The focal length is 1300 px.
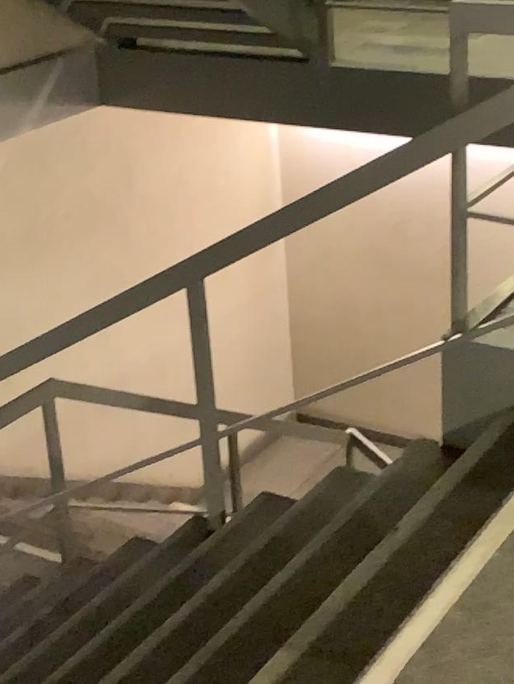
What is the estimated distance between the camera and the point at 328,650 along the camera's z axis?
8.62 feet

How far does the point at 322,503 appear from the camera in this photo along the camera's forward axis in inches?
142

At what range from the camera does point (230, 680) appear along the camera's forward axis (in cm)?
272

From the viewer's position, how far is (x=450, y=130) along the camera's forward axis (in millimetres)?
3362

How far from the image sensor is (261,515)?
3829mm
